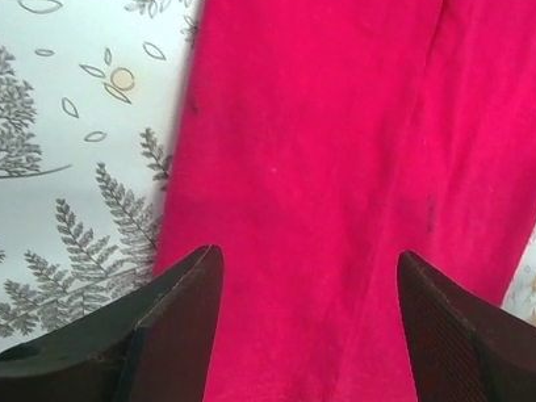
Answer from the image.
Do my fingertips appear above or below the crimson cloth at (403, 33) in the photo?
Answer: below
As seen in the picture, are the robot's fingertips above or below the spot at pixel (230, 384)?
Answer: above
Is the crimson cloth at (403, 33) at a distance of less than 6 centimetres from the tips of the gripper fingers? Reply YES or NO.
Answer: NO
